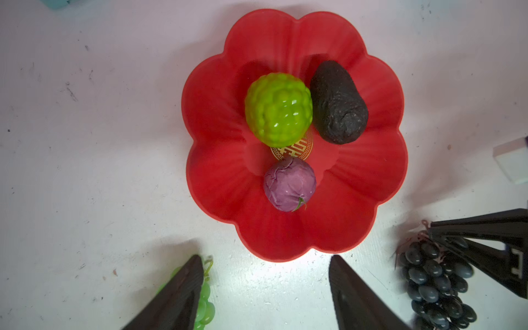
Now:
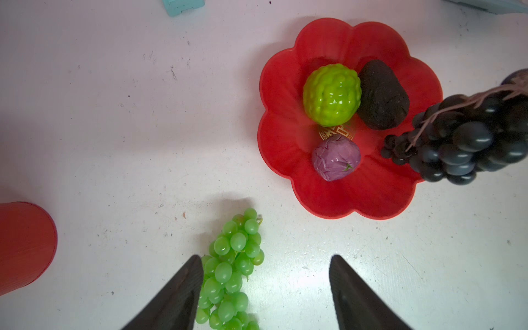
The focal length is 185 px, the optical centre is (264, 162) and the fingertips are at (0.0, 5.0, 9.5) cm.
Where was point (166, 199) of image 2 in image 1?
[87, 257]
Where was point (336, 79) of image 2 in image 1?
[277, 97]
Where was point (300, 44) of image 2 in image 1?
[232, 47]
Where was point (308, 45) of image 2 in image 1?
[243, 47]
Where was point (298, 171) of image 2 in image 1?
[247, 206]
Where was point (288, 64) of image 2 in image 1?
[220, 73]
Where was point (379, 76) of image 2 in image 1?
[333, 83]
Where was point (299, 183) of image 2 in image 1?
[247, 223]
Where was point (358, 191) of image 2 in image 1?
[316, 221]
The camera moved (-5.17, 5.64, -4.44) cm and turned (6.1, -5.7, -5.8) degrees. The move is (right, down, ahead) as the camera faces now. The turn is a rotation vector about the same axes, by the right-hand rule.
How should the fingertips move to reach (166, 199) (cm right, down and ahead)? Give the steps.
Match in image 1: (87, 257)
Lens distortion: small
With the camera's turn undone = (87, 257) rotated by (-6.1, 5.7, 5.8) degrees = (102, 256)
Disparity in x = 102 - 166 = -64 px
Pixels from centre = 102 - 264 = -162 px
Depth = (focal length * move right - pixels from centre * move ahead) / disparity = (185 * (-5.17) - (-162) * (-4.44)) / (-64) = (-956.45 - 719.28) / (-64) = -1675.73 / (-64) = 26.2 cm
Right of the camera: about -13.9 cm
Down from the camera: about 4.9 cm
Offset = (right, down, depth) - fingertips = (-13.9, 4.9, 26.2) - (0.0, 5.0, 9.5) = (-13.9, -0.1, 16.7) cm
Between the fingers? no
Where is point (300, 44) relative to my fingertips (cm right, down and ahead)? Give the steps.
Match in image 1: (232, 47)
Lens distortion: small
With the camera's turn undone = (232, 47) rotated by (-6.1, 5.7, 5.8) degrees = (262, 72)
Disparity in x = 262 - 300 = -38 px
Pixels from centre = 262 - 264 = -2 px
Depth = (focal length * move right - pixels from centre * move ahead) / disparity = (185 * (-5.17) - (-2) * (-4.44)) / (-38) = (-956.45 - 8.88) / (-38) = -965.33 / (-38) = 25.4 cm
Right of the camera: about 5.0 cm
Down from the camera: about -15.2 cm
Offset = (right, down, depth) - fingertips = (5.0, -15.2, 25.4) - (0.0, 5.0, 9.5) = (5.0, -20.2, 15.9) cm
Between the fingers? no
